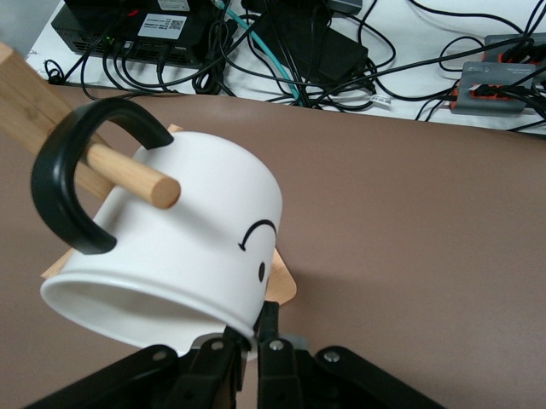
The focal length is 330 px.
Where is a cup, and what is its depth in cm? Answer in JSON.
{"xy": [154, 276], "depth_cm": 11.5}
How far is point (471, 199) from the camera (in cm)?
43.1
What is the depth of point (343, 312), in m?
0.391
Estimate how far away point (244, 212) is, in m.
0.147
